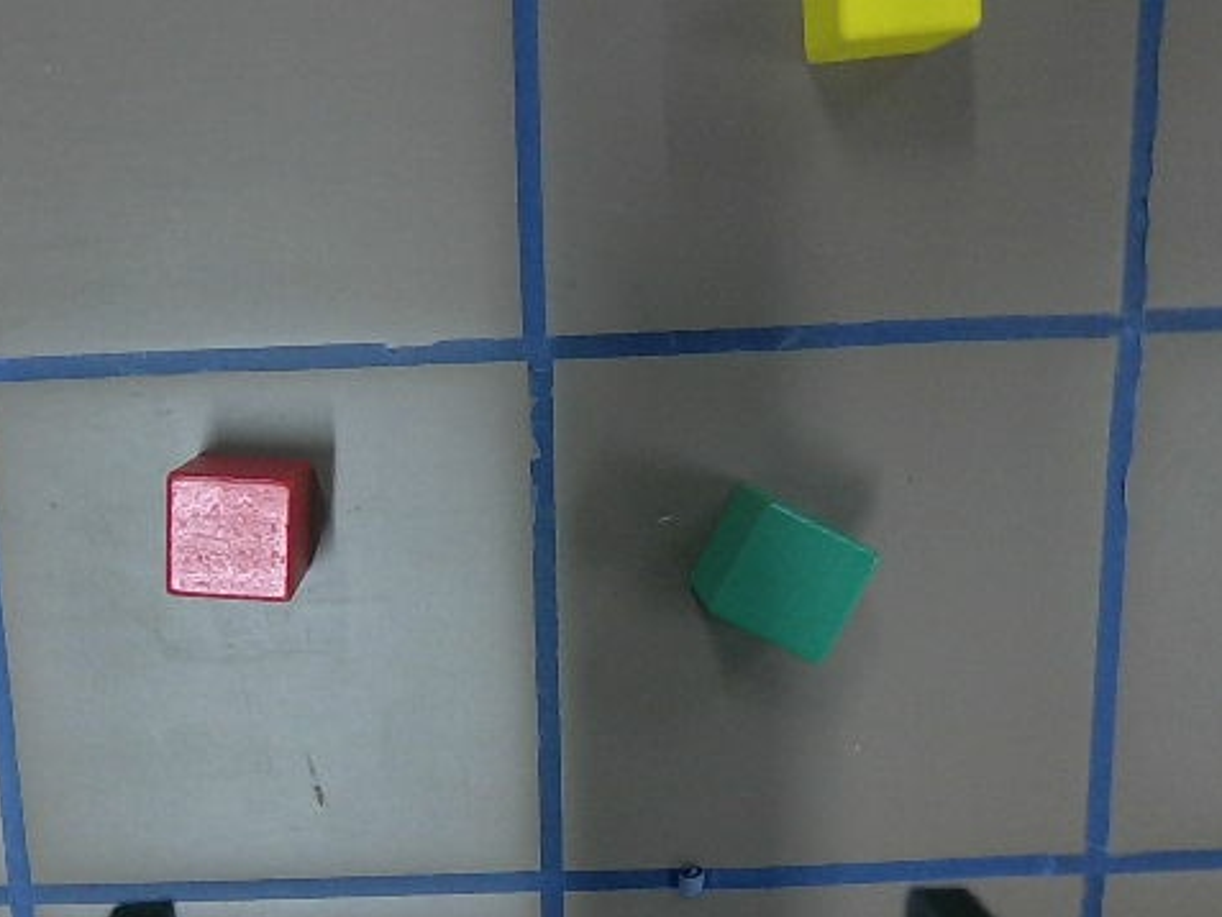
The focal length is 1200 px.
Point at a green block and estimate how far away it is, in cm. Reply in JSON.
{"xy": [777, 572], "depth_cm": 47.4}
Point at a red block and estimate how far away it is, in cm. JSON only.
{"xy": [242, 516], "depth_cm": 45.6}
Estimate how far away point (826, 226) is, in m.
0.483
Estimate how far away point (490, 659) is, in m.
0.533
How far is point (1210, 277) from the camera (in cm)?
48.4
